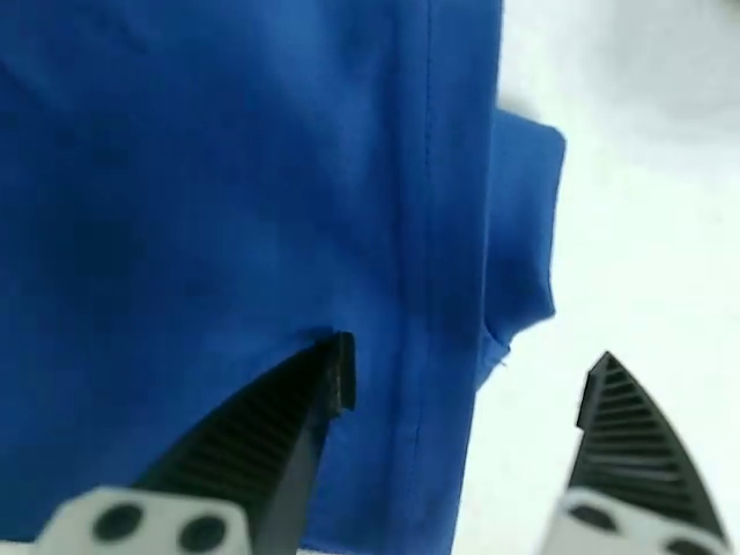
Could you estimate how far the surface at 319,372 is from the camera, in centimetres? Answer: Approximately 11.4 cm
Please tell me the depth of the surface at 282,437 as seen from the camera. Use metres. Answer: Approximately 0.095 m
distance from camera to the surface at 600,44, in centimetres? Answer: Approximately 11.4 cm
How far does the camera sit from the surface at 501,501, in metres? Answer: Approximately 0.188 m
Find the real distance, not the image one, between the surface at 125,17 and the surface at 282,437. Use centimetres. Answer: Approximately 9.2 cm
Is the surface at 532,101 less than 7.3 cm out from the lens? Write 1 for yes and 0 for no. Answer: 0
